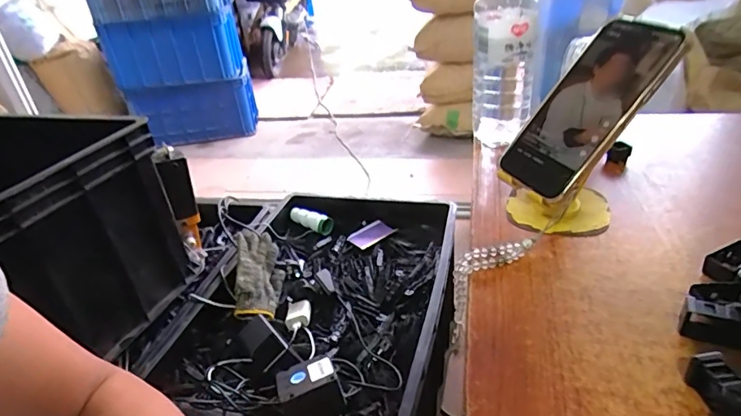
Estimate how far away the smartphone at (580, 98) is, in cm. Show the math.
Edge pixels: (659, 23), (526, 188)
Real span parallel to the image plane ≈ 18.2 cm
Apparent span = sqrt((659 - 526)^2 + (188 - 23)^2) = 212 px
Focal length ≈ 470 px
Depth = focal length * real span / apparent span = 470 * 18.2 / 212 = 40.3 cm
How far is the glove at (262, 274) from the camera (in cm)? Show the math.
Edge pixels: (263, 232), (260, 314)
Real span parallel to the image plane ≈ 15.6 cm
Apparent span = sqrt((263 - 260)^2 + (314 - 232)^2) = 82 px
Depth = focal length * real span / apparent span = 470 * 15.6 / 82 = 89.4 cm
